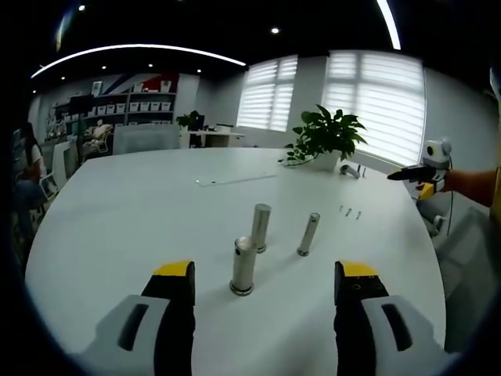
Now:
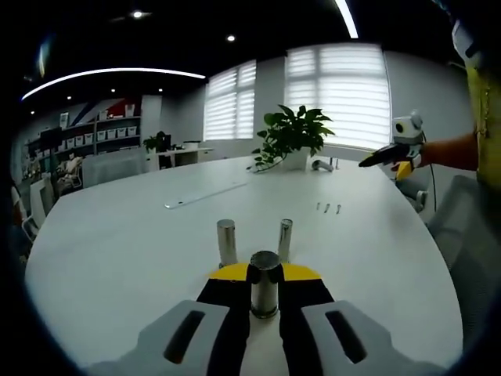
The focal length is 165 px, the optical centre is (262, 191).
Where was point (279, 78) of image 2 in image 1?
[319, 77]
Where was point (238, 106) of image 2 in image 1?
[275, 98]
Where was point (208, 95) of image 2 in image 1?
[247, 82]
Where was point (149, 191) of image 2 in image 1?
[180, 166]
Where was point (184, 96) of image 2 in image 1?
[222, 80]
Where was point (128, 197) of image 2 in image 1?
[159, 168]
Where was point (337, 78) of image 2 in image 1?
[376, 87]
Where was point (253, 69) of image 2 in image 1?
[294, 64]
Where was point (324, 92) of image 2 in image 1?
[362, 98]
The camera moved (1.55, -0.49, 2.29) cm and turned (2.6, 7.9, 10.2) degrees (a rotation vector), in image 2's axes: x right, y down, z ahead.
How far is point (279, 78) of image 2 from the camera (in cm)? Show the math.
Match in image 1: (319, 77)
Lens distortion: too large to triangulate
Depth by eye ≈ 242.8 cm
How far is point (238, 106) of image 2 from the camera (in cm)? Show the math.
Match in image 1: (275, 98)
Lens distortion: too large to triangulate
Depth by eye ≈ 318.2 cm
